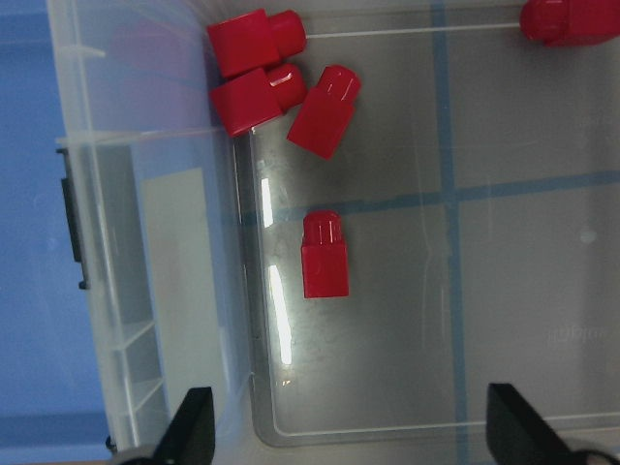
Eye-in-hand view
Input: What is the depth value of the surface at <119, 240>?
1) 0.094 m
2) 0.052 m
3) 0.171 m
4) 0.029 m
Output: 3)
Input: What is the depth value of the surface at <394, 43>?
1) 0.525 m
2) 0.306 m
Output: 2)
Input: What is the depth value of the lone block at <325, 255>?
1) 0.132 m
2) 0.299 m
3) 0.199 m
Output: 2)
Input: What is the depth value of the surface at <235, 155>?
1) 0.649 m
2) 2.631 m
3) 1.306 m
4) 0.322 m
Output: 4)
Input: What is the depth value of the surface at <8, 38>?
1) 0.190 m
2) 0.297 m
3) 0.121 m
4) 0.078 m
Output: 2)
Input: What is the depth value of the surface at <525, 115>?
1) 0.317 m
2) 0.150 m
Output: 1)
